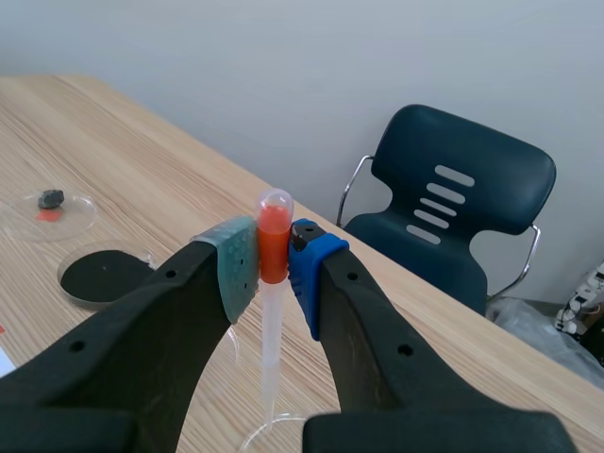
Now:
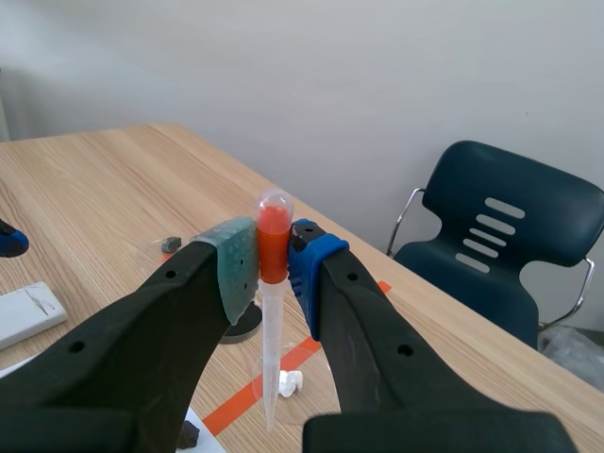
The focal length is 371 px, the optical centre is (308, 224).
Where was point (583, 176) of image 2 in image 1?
[532, 144]
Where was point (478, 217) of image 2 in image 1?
[429, 186]
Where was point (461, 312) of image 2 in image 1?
[399, 275]
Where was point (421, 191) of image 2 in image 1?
[370, 158]
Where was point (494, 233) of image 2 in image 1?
[445, 203]
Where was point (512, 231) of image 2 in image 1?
[462, 200]
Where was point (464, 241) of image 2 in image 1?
[415, 211]
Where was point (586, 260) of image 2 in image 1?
[533, 227]
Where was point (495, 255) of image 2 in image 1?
[446, 225]
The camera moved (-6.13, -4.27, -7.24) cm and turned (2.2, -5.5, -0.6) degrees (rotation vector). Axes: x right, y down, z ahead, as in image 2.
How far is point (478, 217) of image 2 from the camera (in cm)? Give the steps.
Same point in image 1: (429, 186)
Lens distortion: small
Without the rotation = (429, 186) rotated by (-2.2, 5.5, 0.6) degrees = (470, 201)
Parallax in y = 201 − 217 = -16 px
Pixels from centre = 201 − 224 = -23 px
Depth = (focal length × move down − pixels from centre × move ahead) / parallax = (371 × (-4.27) − (-23) × (-7.24)) / (-16) = (-1584.17 − 166.52) / (-16) = -1750.69 / (-16) = 109.4 cm
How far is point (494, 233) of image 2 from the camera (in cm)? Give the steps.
Same point in image 1: (445, 203)
Lens distortion: small
Without the rotation = (445, 203) rotated by (-2.2, 5.5, 0.6) degrees = (487, 218)
Parallax in y = 218 − 233 = -15 px
Pixels from centre = 218 − 224 = -6 px
Depth = (focal length × move down − pixels from centre × move ahead) / parallax = (371 × (-4.27) − (-6) × (-7.24)) / (-15) = (-1584.17 − 43.44) / (-15) = -1627.61 / (-15) = 108.5 cm
